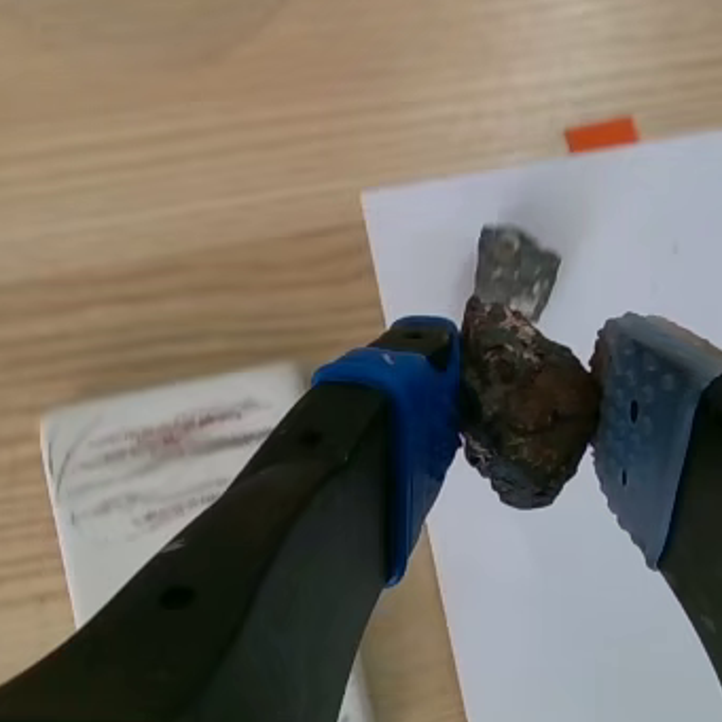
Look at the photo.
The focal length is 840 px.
Question: How wide does the hand have to open to take the dark stone at (528, 396) (inches)?
Answer: Approx. 0.9 inches

Question: What's the distance to the dark stone at (528, 396) from the camera position (inches)?
Answer: Approx. 5.1 inches

